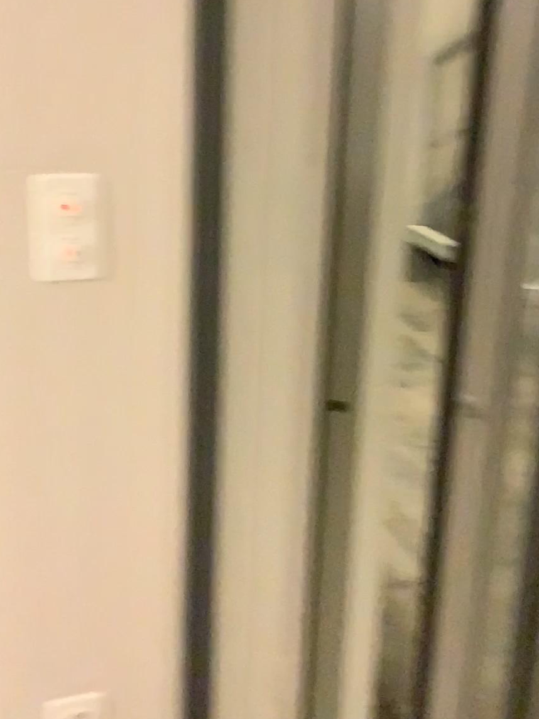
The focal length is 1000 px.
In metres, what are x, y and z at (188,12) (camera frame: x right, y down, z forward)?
(-0.10, -0.43, 1.23)

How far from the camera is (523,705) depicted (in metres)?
1.93

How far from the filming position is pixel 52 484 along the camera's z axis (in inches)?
56.9

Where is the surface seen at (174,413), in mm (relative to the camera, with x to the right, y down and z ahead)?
(-138, 78, 1481)

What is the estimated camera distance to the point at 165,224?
1.38 meters

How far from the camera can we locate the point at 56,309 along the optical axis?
1.36 metres

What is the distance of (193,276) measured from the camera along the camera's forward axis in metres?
1.29

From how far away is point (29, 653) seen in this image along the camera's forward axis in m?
1.55

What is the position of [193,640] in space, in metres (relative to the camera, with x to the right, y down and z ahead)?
(-0.11, 0.41, 1.52)

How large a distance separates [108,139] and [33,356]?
31cm

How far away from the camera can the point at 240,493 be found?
144 cm

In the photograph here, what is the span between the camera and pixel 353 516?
1.01 meters

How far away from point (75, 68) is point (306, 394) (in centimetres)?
57

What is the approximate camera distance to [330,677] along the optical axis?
1097 millimetres
